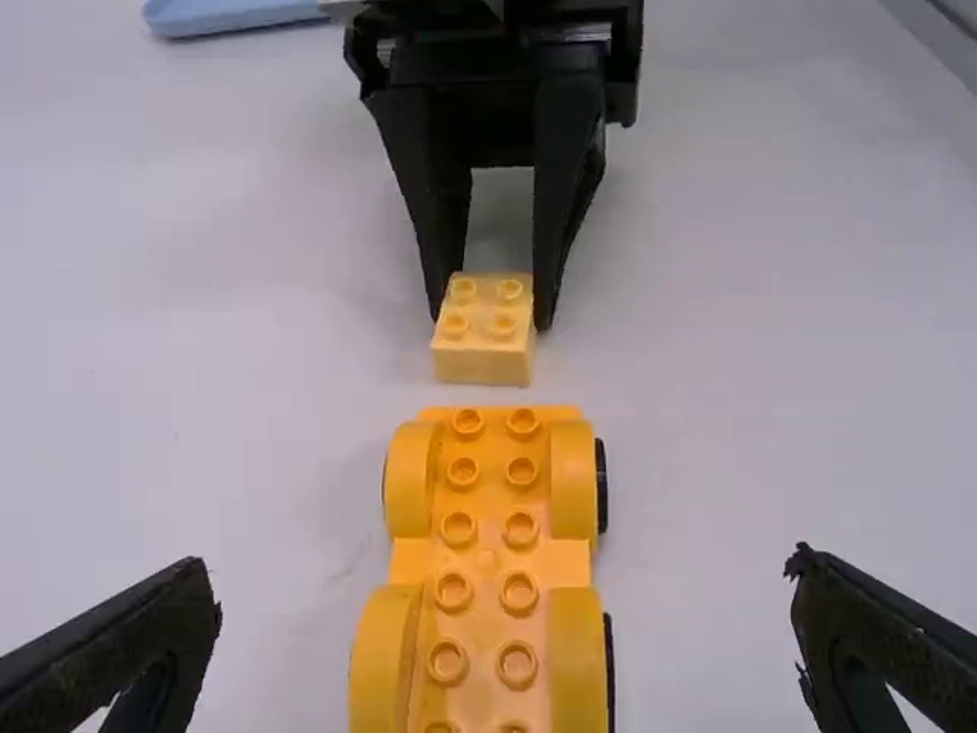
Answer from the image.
How far ahead of the fingertips, in the direction they point, is the small yellow block @ column 483, row 344? Tell me briefly.
Answer:
Estimated 112mm.
Side offset from my fingertips to the small yellow block @ column 483, row 344? Tell me briefly.
Answer:
About 7mm to the left, I think.
